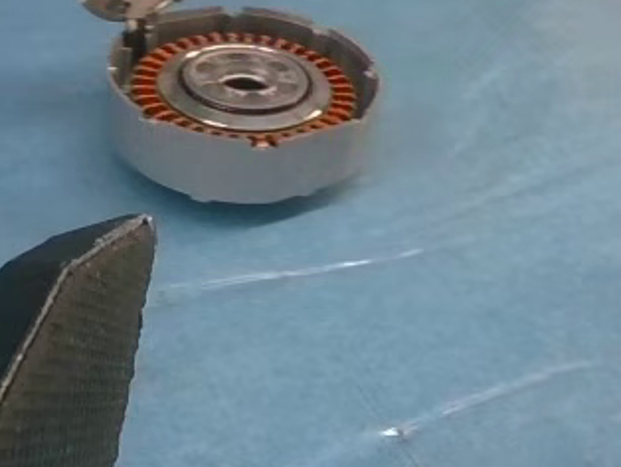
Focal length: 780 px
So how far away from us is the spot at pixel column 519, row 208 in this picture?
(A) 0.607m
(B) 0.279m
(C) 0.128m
B

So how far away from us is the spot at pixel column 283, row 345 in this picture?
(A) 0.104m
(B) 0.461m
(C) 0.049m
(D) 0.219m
D

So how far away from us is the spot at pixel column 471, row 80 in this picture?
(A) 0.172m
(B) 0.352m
B

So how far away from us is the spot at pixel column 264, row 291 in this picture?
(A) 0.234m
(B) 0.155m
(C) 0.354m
A

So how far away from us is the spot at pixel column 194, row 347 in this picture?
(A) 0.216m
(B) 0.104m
A

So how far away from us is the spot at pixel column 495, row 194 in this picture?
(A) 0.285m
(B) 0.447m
A

